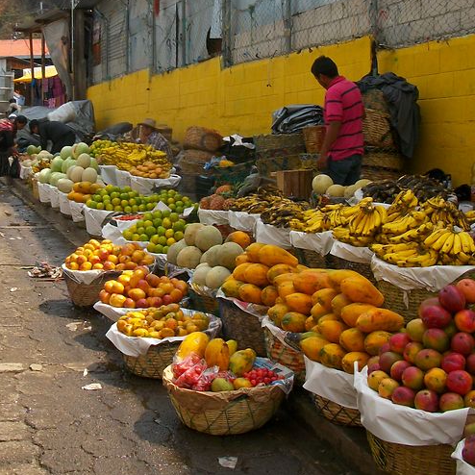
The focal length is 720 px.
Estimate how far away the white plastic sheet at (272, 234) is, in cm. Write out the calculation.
Opposite edges: (254, 235), (291, 244)
True size ≈ 31.7 cm
Apparent size = √((291 - 254)² + (244 - 235)²) = 38 px
Depth = focal length · true size / apparent size = 720 · 31.7 / 38 = 600.6 cm
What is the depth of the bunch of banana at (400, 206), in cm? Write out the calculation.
Opposite edges: (385, 220), (418, 199)
True size ≈ 26.4 cm
Apparent size = √((418 - 385)² + (220 - 199)²) = 39 px
Depth = focal length · true size / apparent size = 720 · 26.4 / 39 = 487.4 cm
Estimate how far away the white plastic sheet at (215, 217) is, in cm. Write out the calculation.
Opposite edges: (197, 216), (229, 219)
True size ≈ 30.9 cm
Apparent size = √((229 - 197)² + (219 - 216)²) = 32 px
Depth = focal length · true size / apparent size = 720 · 30.9 / 32 = 695.2 cm
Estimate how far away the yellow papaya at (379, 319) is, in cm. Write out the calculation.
Opposite edges: (356, 320), (403, 319)
True size ≈ 24.4 cm
Apparent size = √((403 - 356)² + (320 - 319)²) = 47 px
Depth = focal length · true size / apparent size = 720 · 24.4 / 47 = 373.8 cm
